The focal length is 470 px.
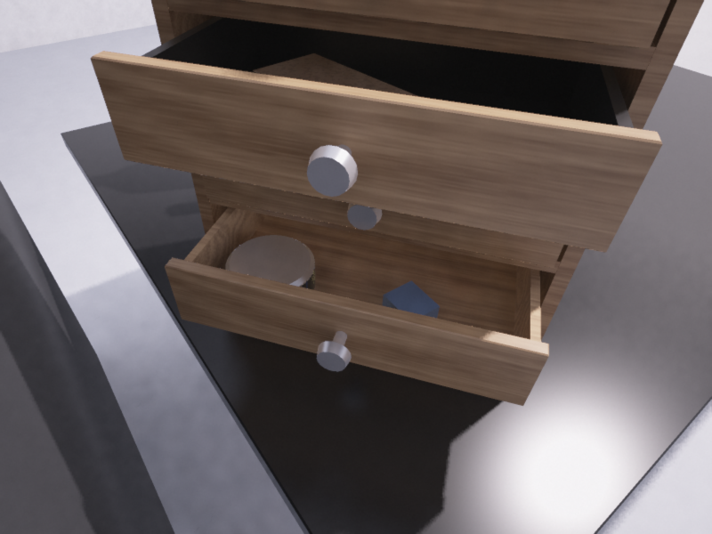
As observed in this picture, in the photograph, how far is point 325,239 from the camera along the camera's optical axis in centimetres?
53.0

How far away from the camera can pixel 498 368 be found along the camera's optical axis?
1.183 feet

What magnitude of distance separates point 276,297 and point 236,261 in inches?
3.49

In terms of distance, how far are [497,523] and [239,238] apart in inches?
14.45

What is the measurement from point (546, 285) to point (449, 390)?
16.0 cm

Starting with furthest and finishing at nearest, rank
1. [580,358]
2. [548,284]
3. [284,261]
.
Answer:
[580,358]
[284,261]
[548,284]

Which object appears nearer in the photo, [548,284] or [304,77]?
[304,77]

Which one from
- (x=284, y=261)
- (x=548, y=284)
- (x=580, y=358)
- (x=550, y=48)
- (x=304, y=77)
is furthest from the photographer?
(x=580, y=358)

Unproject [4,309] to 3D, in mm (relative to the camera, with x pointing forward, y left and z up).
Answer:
(361, 270, -32)

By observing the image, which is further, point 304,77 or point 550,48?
point 304,77

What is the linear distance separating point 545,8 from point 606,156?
0.334 feet

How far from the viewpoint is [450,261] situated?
0.510 metres

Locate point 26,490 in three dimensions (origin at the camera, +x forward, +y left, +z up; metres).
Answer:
(0.214, 0.150, -0.102)

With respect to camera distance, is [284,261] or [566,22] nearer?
[566,22]

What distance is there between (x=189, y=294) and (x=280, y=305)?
0.288 feet

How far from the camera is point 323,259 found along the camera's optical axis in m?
0.505

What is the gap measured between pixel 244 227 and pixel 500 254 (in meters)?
0.269

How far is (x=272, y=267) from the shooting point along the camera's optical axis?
1.449 feet

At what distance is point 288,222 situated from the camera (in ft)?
1.809

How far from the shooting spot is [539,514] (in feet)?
1.366

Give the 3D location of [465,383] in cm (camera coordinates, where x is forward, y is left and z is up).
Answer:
(38.4, -8.9, -9.5)

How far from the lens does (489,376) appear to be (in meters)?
0.371

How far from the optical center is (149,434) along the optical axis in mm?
1097
